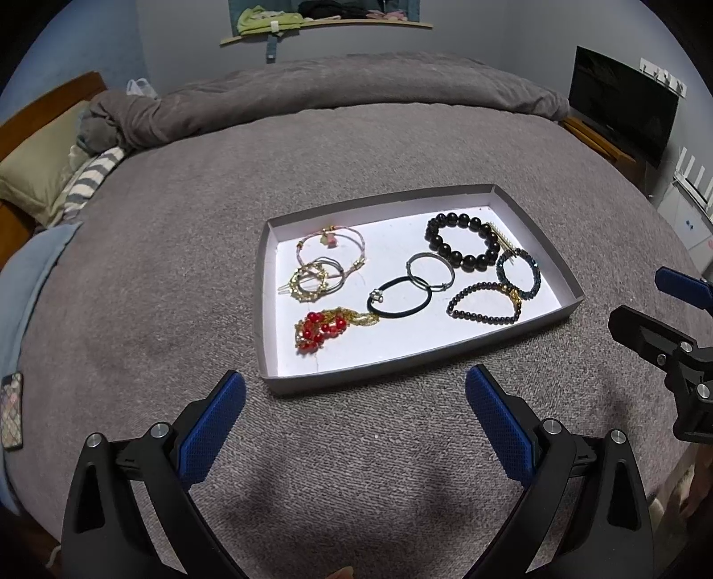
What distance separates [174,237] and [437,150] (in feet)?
1.53

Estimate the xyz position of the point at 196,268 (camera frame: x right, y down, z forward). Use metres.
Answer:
(-0.194, -0.031, 0.292)

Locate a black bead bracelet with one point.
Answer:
(462, 240)

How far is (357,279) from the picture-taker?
26.7 centimetres

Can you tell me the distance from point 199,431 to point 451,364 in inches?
7.26

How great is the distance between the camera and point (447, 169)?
0.39 m

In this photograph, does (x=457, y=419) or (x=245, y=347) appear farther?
(x=245, y=347)

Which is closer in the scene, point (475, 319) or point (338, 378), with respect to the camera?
point (338, 378)

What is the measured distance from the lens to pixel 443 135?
0.49 m

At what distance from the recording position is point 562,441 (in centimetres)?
5.6

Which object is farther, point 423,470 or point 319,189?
point 319,189

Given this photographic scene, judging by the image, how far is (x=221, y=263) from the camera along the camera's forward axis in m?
0.29

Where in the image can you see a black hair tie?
(399, 296)

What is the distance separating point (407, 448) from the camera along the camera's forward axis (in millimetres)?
168

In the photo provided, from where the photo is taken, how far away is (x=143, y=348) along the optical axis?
9.02 inches

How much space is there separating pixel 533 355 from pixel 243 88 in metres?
0.89

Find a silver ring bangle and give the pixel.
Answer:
(431, 271)

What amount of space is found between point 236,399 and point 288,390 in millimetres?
97

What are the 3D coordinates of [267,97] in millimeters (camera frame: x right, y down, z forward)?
(-241, -536, 577)

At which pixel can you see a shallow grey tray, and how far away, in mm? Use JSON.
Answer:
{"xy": [267, 347], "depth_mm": 210}

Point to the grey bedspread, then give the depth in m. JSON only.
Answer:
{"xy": [178, 249], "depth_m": 0.316}

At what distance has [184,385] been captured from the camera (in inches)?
8.03
